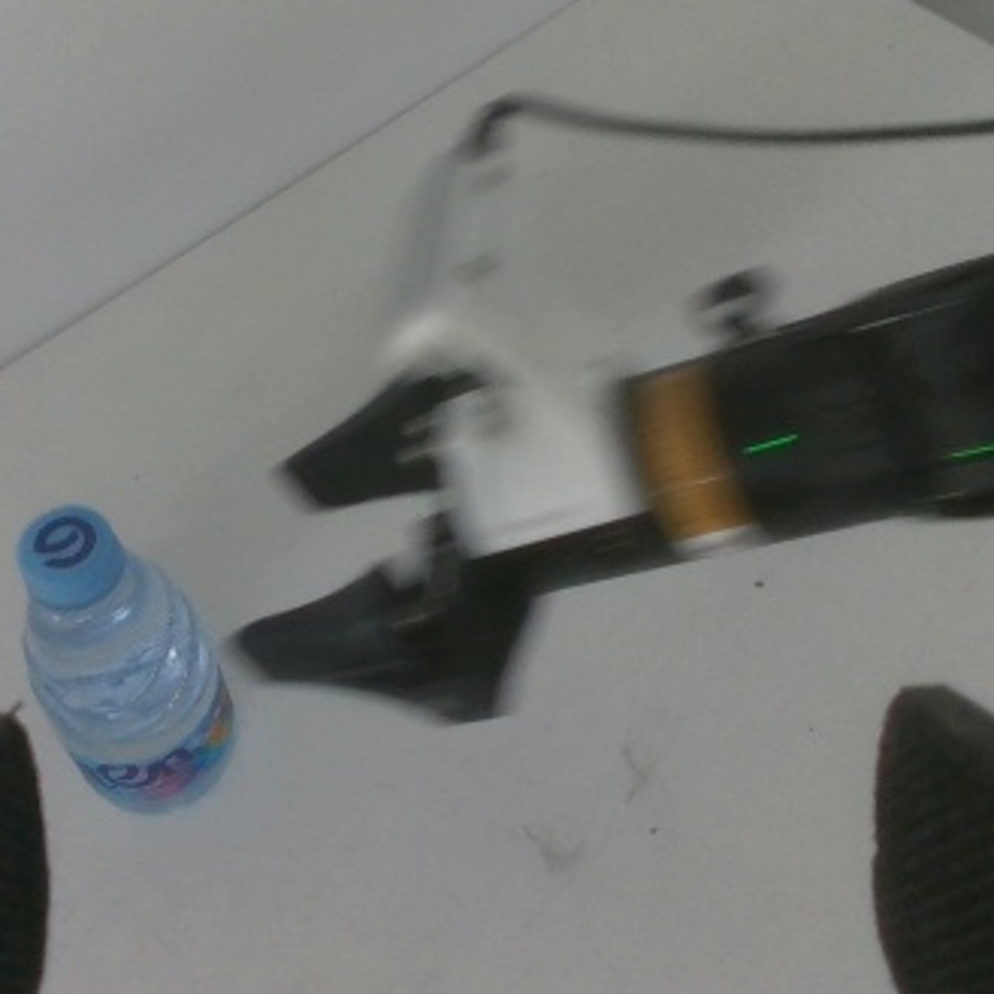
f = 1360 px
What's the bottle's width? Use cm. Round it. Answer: around 6 cm
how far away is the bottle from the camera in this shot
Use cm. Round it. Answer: around 47 cm
